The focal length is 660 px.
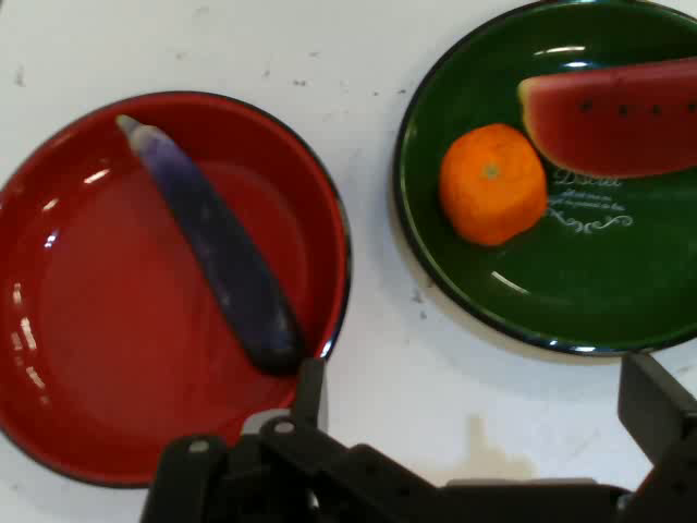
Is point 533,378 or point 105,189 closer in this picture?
point 533,378

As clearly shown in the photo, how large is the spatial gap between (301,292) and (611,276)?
18.6 cm

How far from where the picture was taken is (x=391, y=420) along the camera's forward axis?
1.258 ft

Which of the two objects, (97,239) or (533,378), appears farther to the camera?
(97,239)

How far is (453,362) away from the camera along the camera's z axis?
389 millimetres

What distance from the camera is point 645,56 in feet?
1.390

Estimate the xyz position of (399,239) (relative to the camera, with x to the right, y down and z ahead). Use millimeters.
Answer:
(32, -14, 417)

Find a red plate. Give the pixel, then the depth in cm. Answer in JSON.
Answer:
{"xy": [98, 350], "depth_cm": 42.2}

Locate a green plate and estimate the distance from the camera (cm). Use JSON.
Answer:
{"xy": [566, 282], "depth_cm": 39.2}

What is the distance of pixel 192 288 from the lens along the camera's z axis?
0.426 metres

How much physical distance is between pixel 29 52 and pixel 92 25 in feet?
0.170

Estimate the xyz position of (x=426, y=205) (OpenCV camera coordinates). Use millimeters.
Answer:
(48, -34, 406)

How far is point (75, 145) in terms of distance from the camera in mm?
439

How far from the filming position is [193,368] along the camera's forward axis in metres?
0.410

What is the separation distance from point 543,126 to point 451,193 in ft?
0.201

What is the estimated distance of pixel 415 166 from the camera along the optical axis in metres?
0.408

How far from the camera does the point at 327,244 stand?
0.400m

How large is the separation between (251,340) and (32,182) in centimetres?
19.0

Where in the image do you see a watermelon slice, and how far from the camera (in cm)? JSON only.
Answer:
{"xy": [620, 114], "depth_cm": 35.6}

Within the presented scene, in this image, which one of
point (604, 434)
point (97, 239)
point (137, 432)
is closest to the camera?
point (604, 434)

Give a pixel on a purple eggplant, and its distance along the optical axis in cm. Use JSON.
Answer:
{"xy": [219, 244], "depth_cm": 39.7}
